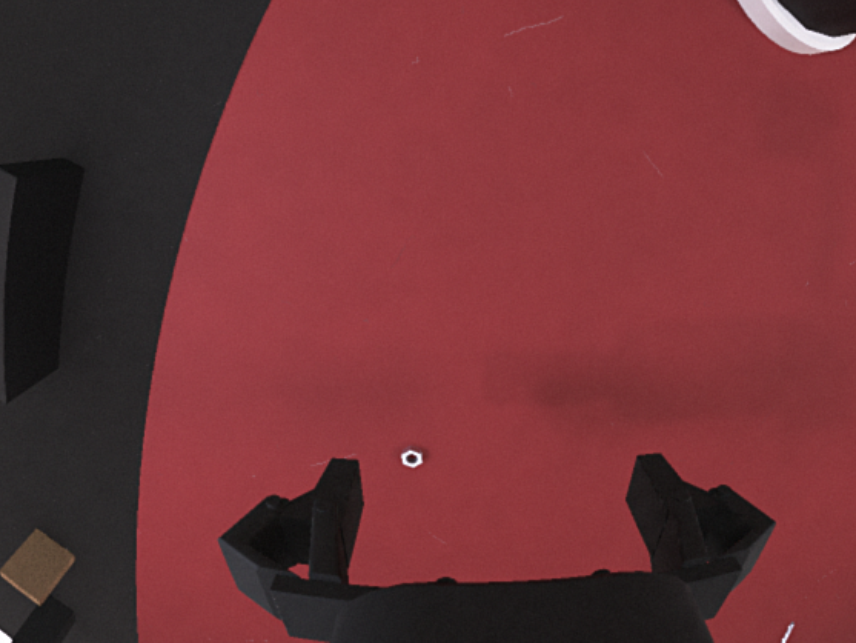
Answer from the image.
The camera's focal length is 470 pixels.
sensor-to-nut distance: 23.3 cm
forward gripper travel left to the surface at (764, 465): 8.1 cm
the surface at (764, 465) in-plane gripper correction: 18.7 cm right; 7.8 cm down
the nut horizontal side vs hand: left
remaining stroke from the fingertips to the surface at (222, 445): 7.8 cm
